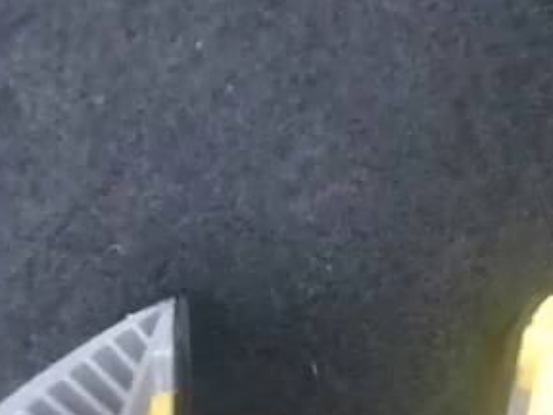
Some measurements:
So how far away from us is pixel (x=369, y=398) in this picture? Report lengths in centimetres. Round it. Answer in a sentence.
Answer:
Pixel (x=369, y=398) sits 13 cm from the camera.
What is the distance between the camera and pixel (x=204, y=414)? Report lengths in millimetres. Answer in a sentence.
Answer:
Pixel (x=204, y=414) lies at roughly 126 mm from the camera.
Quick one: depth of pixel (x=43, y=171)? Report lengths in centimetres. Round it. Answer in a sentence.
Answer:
From the viewpoint of this photo, pixel (x=43, y=171) is 11 cm away.
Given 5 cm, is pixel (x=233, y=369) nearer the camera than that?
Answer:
No.
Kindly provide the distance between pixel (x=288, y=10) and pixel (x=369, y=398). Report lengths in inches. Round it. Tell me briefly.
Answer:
Straight-line distance, pixel (x=288, y=10) to pixel (x=369, y=398): 2 in.
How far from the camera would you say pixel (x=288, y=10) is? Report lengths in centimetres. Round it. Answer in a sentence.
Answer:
From where the picture was taken, pixel (x=288, y=10) is about 11 cm away.
